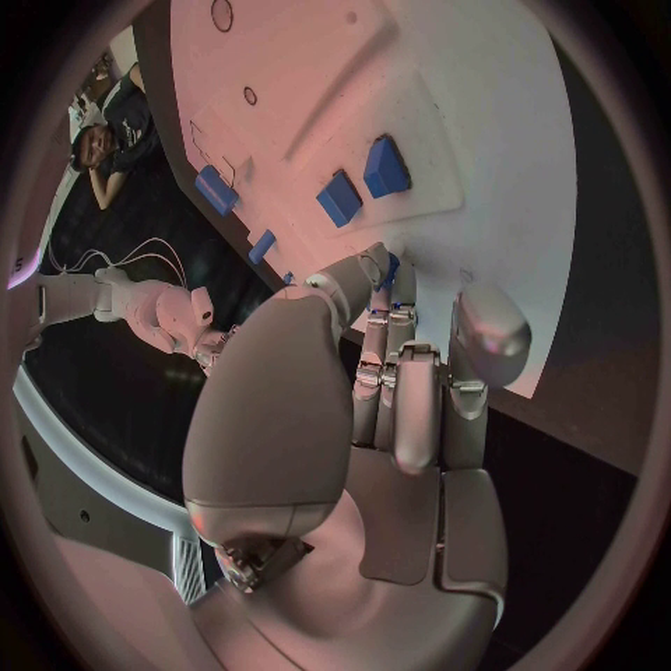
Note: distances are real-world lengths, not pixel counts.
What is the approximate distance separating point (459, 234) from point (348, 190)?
6.5cm

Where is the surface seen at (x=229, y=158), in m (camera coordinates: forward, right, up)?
(0.129, -0.100, 0.131)

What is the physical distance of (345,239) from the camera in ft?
0.522

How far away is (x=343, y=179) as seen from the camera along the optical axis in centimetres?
9.6

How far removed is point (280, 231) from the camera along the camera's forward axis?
21.8 centimetres

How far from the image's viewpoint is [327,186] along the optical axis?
0.093 m

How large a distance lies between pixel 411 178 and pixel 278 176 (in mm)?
126

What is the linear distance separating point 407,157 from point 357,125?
2.7 centimetres

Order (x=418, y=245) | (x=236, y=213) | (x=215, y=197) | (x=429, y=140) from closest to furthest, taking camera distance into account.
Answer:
(x=429, y=140), (x=418, y=245), (x=215, y=197), (x=236, y=213)

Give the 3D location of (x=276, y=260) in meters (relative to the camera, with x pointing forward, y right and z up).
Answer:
(0.296, -0.103, 0.099)

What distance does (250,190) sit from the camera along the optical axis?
190 millimetres

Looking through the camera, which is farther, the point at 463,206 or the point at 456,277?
the point at 456,277

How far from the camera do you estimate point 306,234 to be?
7.64 inches

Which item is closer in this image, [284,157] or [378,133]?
[378,133]

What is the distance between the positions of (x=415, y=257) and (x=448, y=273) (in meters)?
0.024

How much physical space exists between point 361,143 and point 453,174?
4.5 centimetres

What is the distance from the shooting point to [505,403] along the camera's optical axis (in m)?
0.155

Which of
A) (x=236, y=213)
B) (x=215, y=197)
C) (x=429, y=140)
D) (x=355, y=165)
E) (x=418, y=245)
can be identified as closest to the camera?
(x=429, y=140)

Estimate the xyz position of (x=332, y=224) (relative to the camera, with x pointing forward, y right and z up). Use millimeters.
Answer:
(142, -5, 71)

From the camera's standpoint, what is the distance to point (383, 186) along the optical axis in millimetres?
70

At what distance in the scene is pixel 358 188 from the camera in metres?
0.098
